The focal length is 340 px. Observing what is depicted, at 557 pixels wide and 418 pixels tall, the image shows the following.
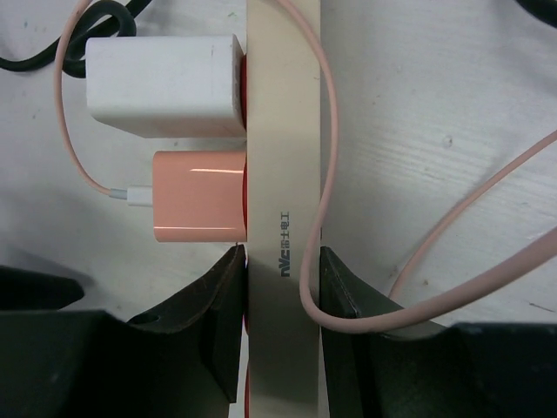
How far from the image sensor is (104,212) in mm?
218

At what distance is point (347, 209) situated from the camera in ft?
0.559

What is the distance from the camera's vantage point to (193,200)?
0.149 m

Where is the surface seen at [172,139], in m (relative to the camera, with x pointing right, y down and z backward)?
(-0.066, -0.044, -0.200)

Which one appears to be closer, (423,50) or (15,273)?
(423,50)

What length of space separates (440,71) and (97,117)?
147mm

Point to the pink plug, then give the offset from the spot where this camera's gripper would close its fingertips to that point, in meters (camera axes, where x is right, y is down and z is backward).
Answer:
(196, 198), offset (-0.037, -0.025, 0.001)

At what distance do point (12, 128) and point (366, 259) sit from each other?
259 millimetres

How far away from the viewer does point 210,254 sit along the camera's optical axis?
195mm

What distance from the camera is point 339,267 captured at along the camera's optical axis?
0.382ft

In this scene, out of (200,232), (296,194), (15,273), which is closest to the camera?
(296,194)

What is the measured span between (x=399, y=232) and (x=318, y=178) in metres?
0.059

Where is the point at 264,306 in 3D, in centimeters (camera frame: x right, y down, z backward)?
(-0.8, 3.5, -13.1)

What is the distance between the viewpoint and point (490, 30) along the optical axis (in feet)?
0.485

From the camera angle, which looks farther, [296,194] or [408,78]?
[408,78]

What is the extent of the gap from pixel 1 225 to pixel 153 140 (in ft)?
0.482

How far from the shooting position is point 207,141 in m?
0.197

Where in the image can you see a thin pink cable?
(328, 187)

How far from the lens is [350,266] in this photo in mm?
171
